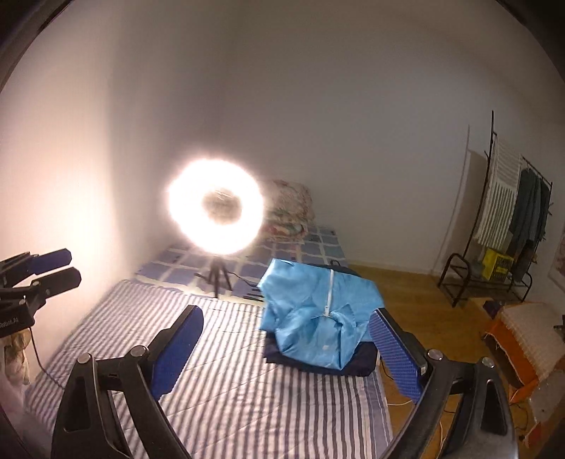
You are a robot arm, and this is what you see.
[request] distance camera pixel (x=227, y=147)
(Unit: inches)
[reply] 63.5 inches
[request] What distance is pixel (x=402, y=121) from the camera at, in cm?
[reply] 148.4 centimetres
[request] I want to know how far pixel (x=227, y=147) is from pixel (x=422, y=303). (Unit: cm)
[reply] 210.6 centimetres
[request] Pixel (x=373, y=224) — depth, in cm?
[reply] 188.4 centimetres
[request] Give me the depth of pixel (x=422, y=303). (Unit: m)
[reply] 1.561 metres
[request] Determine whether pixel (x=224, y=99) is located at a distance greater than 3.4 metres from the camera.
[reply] No
